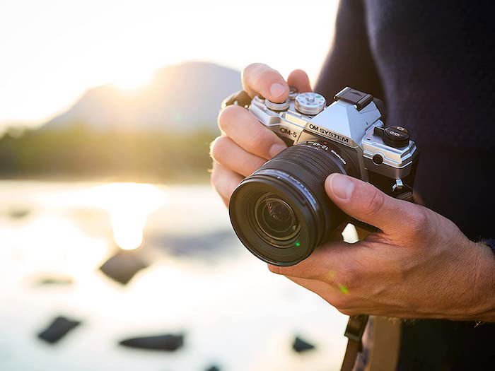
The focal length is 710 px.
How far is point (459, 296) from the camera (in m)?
0.410
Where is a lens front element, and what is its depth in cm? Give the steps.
Pixel: (276, 220)
Opposite edges: (261, 196), (290, 246)
Size in the image = √((290 - 261)² + (246 - 196)²) = 58 px
Actual size ≈ 3.4 cm
Depth = focal length · actual size / size in the image = 710 · 3.4 / 58 = 41.6 cm
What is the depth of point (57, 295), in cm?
67.2
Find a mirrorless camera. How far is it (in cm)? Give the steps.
Pixel: (306, 165)
Opposite edges: (240, 238), (382, 108)
Size in the image = √((382 - 240)² + (238 - 108)²) = 193 px
Actual size ≈ 11.9 cm
Depth = focal length · actual size / size in the image = 710 · 11.9 / 193 = 43.8 cm
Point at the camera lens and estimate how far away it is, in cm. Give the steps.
Pixel: (290, 203)
Opposite edges: (252, 251), (334, 145)
Size in the image = √((334 - 252)² + (251 - 145)²) = 134 px
Actual size ≈ 7.8 cm
Depth = focal length · actual size / size in the image = 710 · 7.8 / 134 = 41.3 cm
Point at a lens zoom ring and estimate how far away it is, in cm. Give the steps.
Pixel: (310, 174)
Opposite edges: (290, 147), (342, 220)
Size in the image = √((342 - 290)² + (220 - 147)²) = 90 px
Actual size ≈ 5.3 cm
Depth = focal length · actual size / size in the image = 710 · 5.3 / 90 = 41.8 cm
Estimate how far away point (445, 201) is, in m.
0.494
